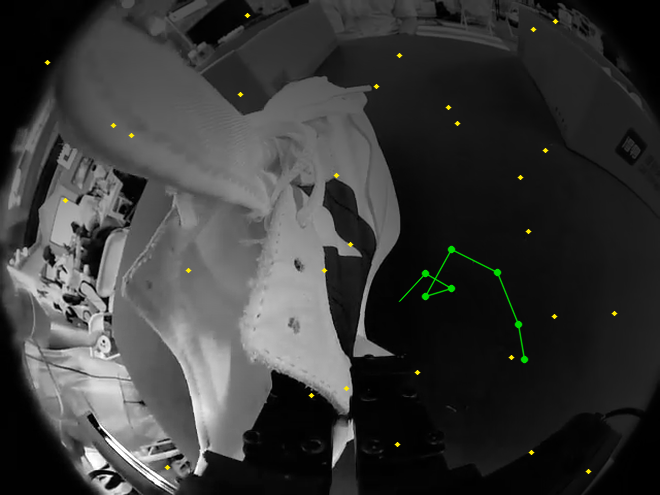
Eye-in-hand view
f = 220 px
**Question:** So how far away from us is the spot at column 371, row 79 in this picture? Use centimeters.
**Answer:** ~25.2 cm

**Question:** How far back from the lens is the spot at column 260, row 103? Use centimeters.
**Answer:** ~25.5 cm

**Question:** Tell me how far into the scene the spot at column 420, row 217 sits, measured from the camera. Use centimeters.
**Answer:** ~17.7 cm

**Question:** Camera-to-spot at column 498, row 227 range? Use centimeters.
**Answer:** ~15.2 cm

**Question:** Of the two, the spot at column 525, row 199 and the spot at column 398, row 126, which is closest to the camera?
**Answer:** the spot at column 525, row 199

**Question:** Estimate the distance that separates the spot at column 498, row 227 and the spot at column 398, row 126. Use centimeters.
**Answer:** ~15.3 cm

